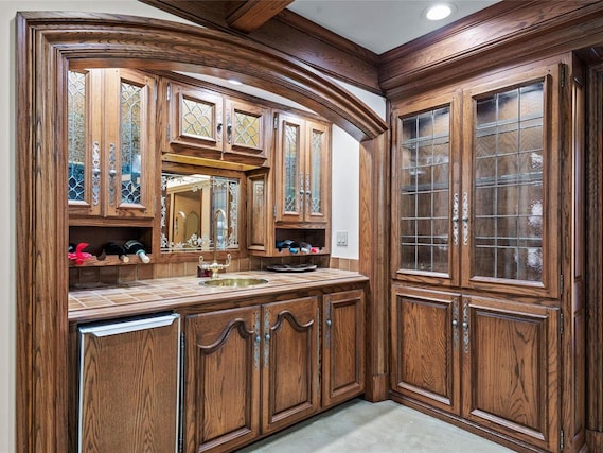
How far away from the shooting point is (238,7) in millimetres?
1864

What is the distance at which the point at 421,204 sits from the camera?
2781 millimetres

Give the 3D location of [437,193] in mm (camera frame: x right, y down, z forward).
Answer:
(986, -238, 2677)

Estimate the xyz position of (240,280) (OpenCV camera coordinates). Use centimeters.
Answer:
(-48, 42, 288)

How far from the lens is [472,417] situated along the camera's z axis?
2417 mm

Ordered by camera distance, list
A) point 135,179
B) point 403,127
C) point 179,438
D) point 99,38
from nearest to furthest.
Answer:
point 99,38, point 179,438, point 135,179, point 403,127

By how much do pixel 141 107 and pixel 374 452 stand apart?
2571 millimetres

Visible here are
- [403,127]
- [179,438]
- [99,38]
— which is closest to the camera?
[99,38]

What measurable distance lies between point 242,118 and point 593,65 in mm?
2340

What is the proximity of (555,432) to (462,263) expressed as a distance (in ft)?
3.45

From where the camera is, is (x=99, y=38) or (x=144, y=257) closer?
(x=99, y=38)

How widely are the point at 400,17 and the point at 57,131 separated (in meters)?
1.97

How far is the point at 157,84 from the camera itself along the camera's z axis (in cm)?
244

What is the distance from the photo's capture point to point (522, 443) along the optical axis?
2.19 metres

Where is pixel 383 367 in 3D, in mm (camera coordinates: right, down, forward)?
(644, 1112, 2914)

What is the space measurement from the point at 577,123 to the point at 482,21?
0.82 m

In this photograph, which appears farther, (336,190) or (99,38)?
(336,190)

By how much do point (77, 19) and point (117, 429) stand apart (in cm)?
177

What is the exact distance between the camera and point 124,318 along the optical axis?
176 centimetres

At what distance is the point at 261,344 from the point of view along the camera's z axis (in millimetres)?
2261

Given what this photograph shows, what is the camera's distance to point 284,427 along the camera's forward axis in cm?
240

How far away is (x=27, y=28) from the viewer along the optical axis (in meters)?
1.43

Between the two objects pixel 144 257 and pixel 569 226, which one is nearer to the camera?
pixel 569 226
